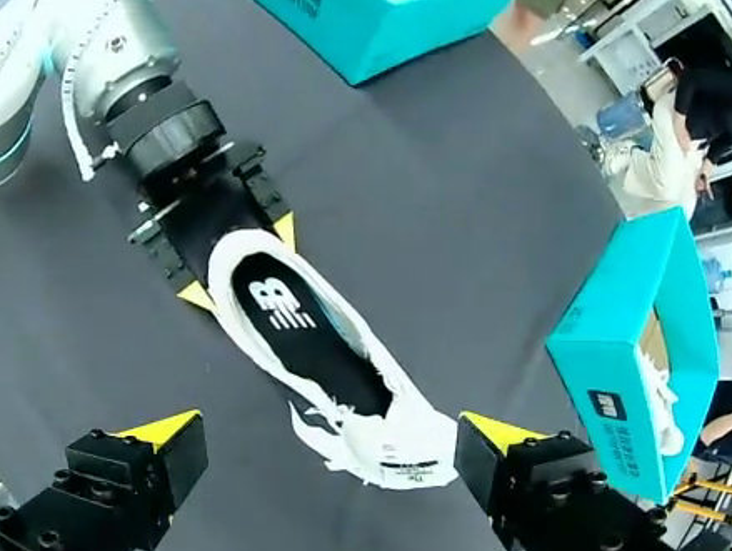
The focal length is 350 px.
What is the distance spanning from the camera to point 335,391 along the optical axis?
0.288 meters

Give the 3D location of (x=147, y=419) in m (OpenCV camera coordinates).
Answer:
(-0.207, 0.138, 0.268)

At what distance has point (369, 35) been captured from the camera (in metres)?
0.293

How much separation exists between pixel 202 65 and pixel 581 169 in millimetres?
564

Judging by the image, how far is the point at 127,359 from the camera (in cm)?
27.0

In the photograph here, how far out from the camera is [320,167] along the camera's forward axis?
35.0 centimetres

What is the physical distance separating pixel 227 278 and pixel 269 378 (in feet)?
0.428

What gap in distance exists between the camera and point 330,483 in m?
0.312

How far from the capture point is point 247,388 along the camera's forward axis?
30.2 cm

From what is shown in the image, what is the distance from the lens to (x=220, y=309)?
231 millimetres

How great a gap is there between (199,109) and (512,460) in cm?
24.2

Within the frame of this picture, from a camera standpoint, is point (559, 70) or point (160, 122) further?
point (559, 70)

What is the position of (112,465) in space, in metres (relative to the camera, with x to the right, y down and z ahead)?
(-0.056, 0.042, 0.054)

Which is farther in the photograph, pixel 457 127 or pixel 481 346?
pixel 457 127

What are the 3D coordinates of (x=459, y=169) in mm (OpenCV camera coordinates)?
(114, -127, 399)

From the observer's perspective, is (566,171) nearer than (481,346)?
No

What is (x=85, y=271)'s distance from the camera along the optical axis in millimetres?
266

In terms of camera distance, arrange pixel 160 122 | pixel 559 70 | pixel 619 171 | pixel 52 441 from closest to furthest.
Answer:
pixel 160 122
pixel 52 441
pixel 619 171
pixel 559 70

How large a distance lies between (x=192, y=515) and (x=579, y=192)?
665mm

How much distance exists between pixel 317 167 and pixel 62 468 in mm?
436

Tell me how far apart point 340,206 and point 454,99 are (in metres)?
0.228

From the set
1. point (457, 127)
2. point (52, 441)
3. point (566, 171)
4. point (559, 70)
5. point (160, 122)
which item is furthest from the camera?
point (559, 70)

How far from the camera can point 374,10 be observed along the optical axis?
0.261 metres
